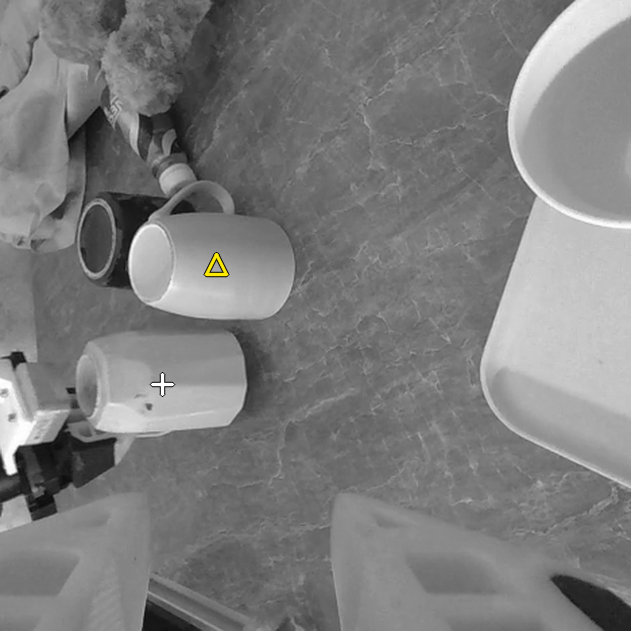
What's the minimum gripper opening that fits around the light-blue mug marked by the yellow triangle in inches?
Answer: 4.7 inches
